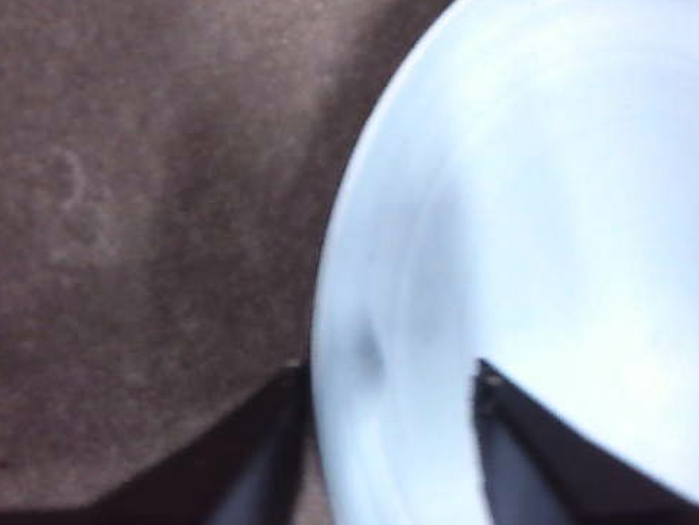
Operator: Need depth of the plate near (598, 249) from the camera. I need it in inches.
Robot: 6.6 inches
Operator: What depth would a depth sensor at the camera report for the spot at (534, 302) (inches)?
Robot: 6.4 inches
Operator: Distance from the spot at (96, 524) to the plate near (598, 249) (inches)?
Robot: 5.6 inches
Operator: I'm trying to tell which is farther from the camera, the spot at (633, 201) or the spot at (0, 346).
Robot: The spot at (633, 201)
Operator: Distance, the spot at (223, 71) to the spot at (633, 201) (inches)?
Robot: 4.3 inches
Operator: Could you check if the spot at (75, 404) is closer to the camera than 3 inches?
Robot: Nope
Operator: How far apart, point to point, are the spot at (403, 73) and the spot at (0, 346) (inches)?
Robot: 3.7 inches
